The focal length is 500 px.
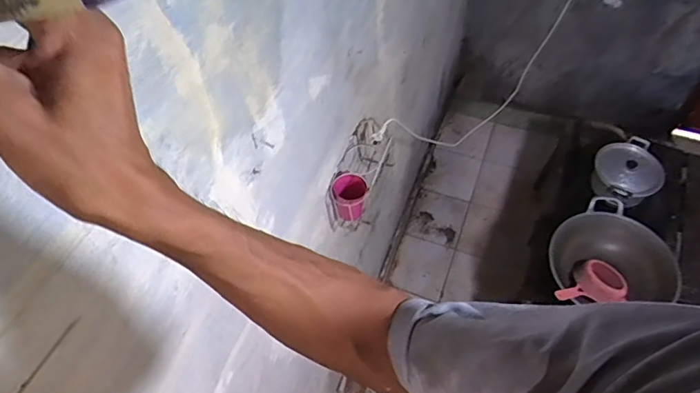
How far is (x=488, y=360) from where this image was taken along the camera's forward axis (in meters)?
0.30

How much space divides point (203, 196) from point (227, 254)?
377mm

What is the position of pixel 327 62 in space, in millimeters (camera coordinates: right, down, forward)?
(-41, -245, 917)

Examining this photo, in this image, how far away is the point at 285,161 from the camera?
2.835 feet

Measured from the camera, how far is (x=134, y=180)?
0.780ft

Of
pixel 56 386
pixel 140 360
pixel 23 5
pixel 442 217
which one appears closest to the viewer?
pixel 23 5

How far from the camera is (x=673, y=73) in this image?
7.802 ft

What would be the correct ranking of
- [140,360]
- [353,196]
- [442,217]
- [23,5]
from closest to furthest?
[23,5] < [140,360] < [353,196] < [442,217]

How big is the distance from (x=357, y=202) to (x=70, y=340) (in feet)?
2.46

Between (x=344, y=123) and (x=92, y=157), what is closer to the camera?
(x=92, y=157)

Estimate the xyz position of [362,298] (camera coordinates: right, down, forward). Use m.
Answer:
(0.009, 0.072, 0.354)

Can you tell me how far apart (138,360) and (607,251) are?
145.8 cm

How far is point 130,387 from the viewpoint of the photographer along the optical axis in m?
0.57

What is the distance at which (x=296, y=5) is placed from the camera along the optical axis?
2.390 ft

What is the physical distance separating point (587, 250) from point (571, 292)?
0.18 m

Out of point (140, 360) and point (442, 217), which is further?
point (442, 217)

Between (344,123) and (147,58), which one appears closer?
(147,58)

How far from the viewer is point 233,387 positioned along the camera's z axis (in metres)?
0.88

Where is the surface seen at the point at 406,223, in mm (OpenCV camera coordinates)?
(276, 134, 2462)

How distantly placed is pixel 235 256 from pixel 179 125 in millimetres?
307

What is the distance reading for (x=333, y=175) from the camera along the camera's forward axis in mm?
1137

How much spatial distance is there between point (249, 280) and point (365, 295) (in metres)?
0.10

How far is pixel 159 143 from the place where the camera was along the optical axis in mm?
524
